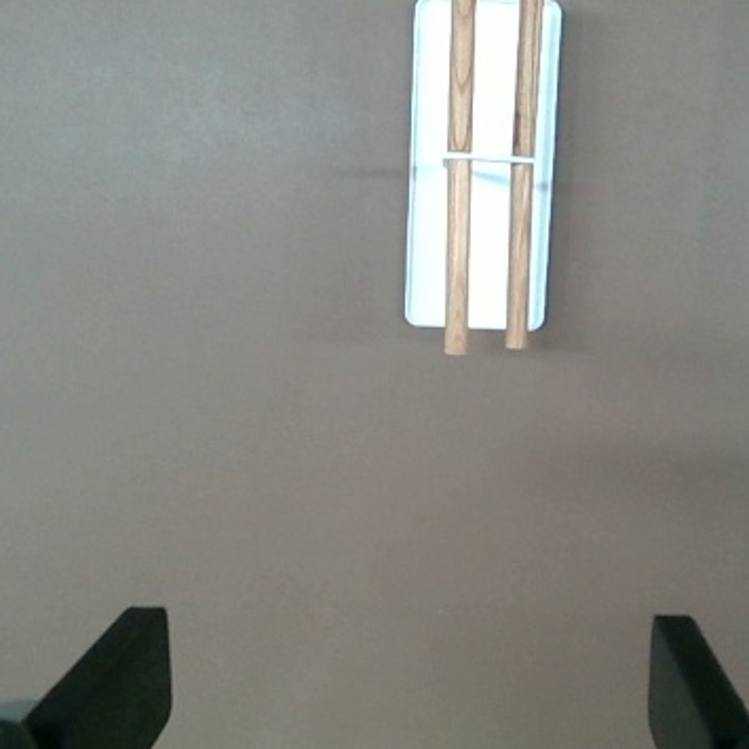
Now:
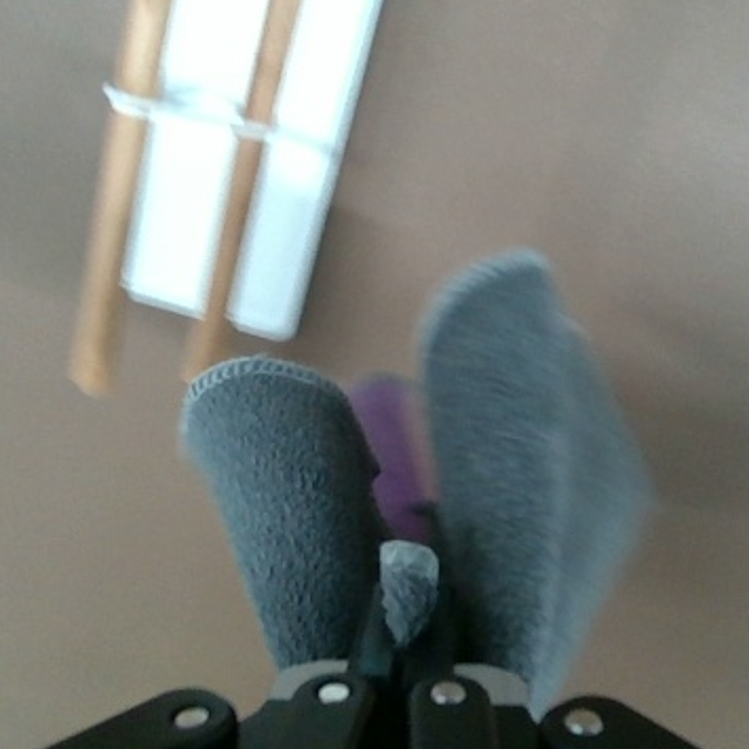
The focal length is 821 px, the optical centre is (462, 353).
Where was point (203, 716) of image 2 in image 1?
on the gripper
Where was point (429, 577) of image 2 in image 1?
moved
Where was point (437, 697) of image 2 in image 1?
on the gripper
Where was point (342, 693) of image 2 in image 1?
on the gripper
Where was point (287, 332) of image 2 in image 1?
[541, 326]
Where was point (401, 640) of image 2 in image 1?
on the gripper
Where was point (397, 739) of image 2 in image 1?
on the gripper
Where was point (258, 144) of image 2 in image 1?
[528, 172]
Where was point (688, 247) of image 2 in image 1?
out of view
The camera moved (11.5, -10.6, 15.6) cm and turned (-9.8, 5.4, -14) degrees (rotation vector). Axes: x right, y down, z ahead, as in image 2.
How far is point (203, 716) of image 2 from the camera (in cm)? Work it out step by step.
In image 1: it moves with the camera, so can't triangulate
Estimated depth ~ 11.0 cm
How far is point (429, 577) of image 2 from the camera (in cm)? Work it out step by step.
In image 1: it moved, so can't triangulate
Estimated depth ~ 14.5 cm
